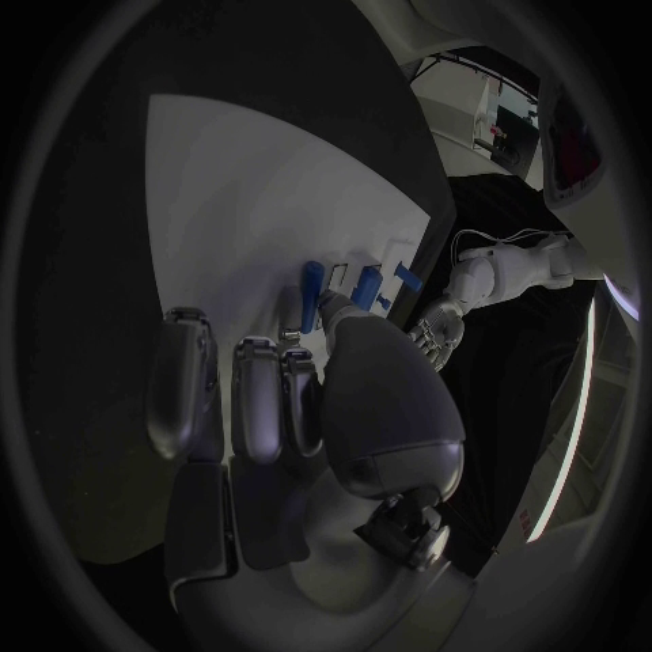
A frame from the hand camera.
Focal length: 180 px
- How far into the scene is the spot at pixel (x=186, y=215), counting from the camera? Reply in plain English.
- The spot at pixel (x=186, y=215) sits 61 millimeters from the camera.
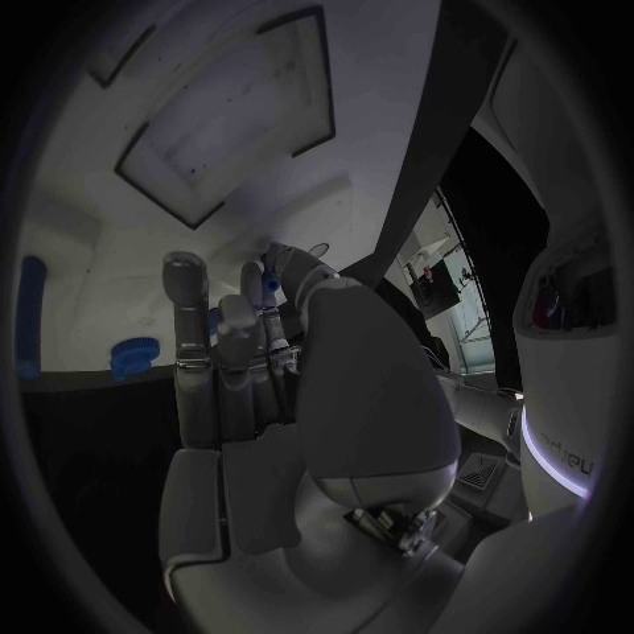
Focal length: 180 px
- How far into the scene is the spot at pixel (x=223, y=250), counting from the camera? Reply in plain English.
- The spot at pixel (x=223, y=250) sits 108 millimeters from the camera.
